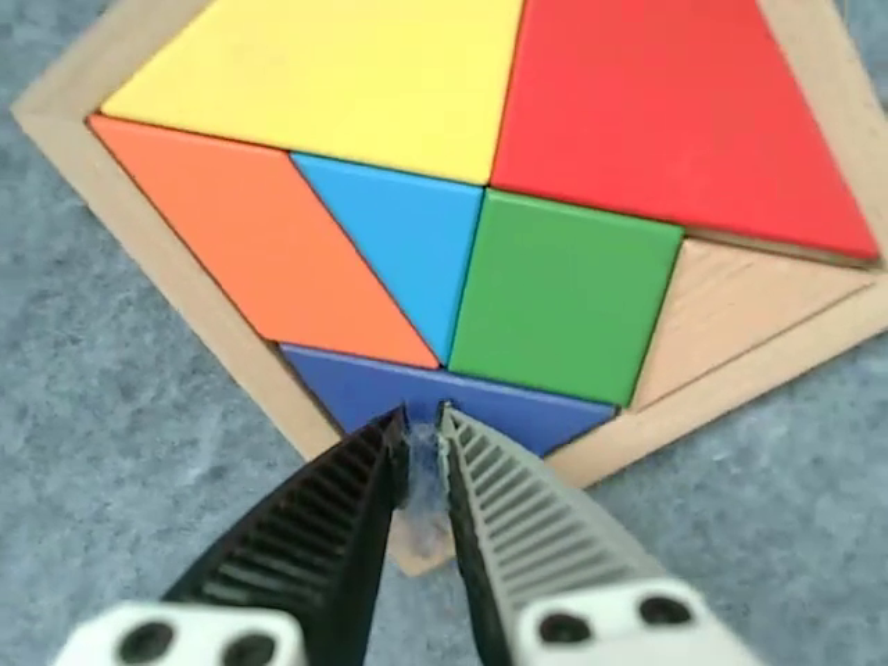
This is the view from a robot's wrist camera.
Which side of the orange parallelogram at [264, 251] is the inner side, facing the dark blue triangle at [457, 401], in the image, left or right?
right
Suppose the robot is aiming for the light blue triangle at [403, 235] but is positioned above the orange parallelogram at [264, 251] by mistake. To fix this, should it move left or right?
right
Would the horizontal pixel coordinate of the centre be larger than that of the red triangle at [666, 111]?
no
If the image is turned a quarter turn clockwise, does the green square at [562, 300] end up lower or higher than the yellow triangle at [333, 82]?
lower
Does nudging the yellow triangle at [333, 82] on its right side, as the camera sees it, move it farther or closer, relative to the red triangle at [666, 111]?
farther
